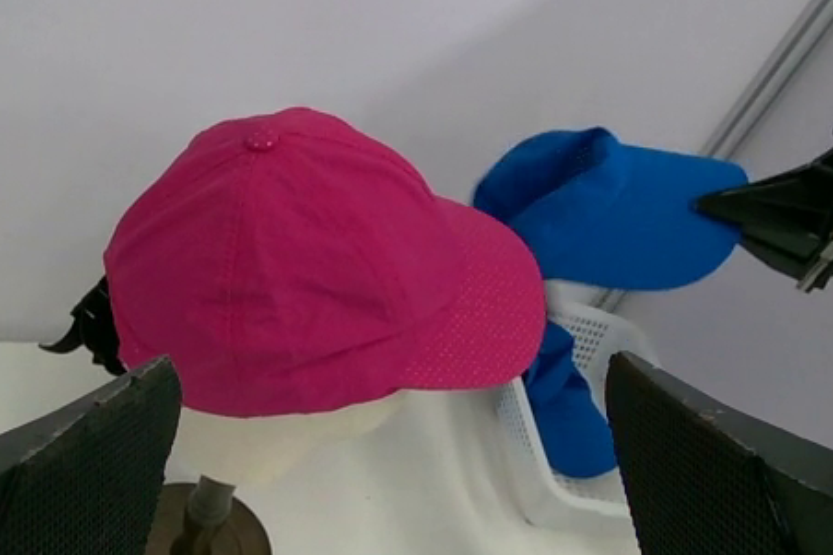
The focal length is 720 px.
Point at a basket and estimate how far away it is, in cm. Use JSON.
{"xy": [553, 500], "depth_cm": 76.4}
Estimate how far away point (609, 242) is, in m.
0.506
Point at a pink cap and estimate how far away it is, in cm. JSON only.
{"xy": [292, 262], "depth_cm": 34.0}
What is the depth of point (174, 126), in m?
0.659
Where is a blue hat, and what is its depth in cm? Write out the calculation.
Pixel: (599, 207)
Endpoints: (596, 284), (618, 141)
Span in pixels = √((618 − 596)² + (284 − 141)²) = 145 px
True span ≈ 10.2 cm
Depth = focal length × true span ÷ span in pixels = 720 × 10.2 ÷ 145 = 50.6 cm
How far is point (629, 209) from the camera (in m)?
0.499
